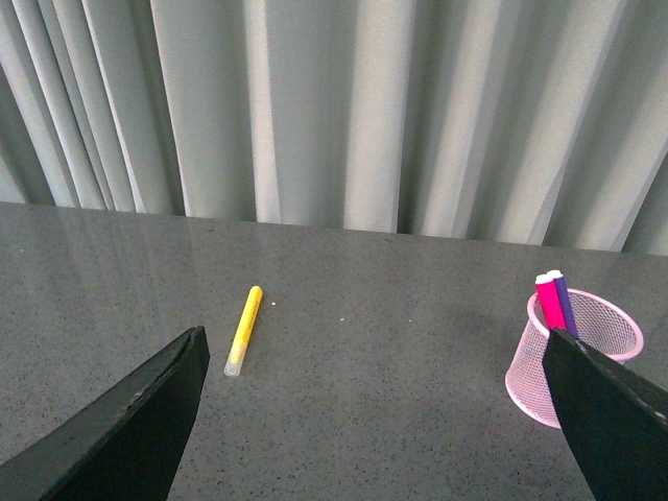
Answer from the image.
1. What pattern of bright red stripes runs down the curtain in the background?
None; the curtain is plain grey
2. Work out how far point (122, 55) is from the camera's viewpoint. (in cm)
55.9 cm
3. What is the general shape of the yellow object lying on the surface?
A long, thin cylinder
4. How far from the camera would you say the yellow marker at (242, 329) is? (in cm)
45.1 cm
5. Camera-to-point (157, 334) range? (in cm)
45.7 cm
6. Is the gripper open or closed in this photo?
Open
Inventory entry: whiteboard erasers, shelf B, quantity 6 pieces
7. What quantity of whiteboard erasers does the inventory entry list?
The entry lists 6 pieces.
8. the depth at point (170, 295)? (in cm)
51.6 cm
